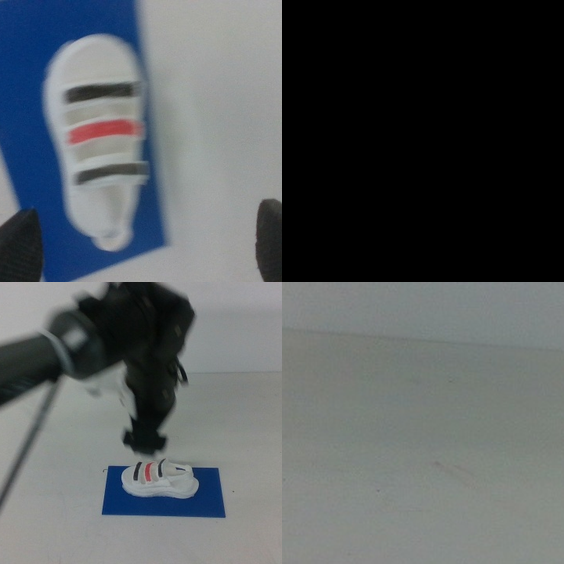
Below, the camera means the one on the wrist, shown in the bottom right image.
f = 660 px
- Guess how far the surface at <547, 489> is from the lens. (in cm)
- 44 centimetres.
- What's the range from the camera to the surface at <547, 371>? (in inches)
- 24 inches.
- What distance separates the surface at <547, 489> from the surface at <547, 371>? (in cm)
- 19 centimetres.
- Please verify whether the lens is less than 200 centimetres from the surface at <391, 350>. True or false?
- True.
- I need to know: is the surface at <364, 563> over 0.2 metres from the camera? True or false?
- True.
